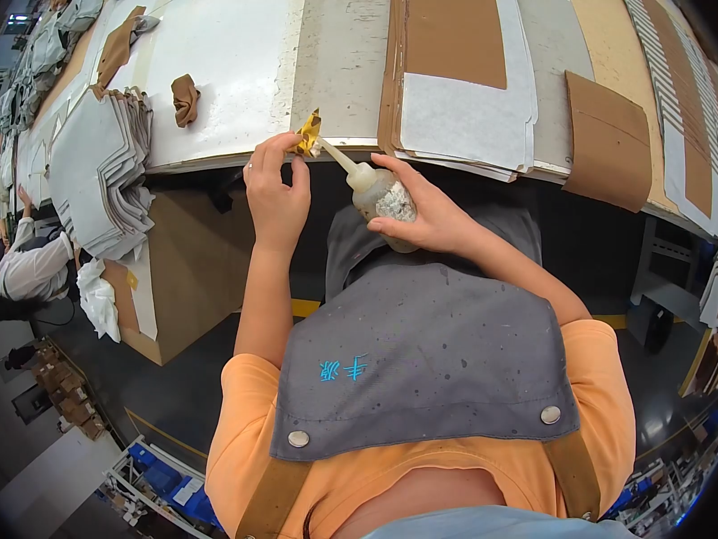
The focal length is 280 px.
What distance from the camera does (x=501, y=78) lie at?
260 millimetres

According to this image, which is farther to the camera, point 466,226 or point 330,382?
point 466,226

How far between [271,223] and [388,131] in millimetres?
182

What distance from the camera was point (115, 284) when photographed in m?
0.527

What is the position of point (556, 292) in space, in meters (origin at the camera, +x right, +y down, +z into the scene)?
(0.241, 0.030, 0.273)

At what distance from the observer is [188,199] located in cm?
69.6

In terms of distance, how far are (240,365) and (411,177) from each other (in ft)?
0.887

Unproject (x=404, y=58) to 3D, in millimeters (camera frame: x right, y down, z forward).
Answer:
(63, -273, 279)

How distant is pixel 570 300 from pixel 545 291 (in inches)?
1.92

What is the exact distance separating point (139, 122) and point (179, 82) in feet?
0.391

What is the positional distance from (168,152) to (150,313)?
0.382 metres

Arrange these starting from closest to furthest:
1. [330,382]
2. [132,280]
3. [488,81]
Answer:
1. [330,382]
2. [488,81]
3. [132,280]

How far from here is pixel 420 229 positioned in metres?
0.277

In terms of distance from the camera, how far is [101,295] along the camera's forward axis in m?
0.493

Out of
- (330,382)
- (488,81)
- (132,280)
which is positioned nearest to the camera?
(330,382)

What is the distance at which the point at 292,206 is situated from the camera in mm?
275

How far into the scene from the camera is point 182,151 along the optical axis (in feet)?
1.246

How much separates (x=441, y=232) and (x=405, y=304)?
0.091 meters

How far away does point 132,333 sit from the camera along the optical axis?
0.563m

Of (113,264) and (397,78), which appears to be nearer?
(397,78)

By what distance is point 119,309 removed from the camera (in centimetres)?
55.1

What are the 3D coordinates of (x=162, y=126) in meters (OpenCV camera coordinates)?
(-0.370, -0.272, 0.374)

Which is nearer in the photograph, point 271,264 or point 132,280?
point 271,264
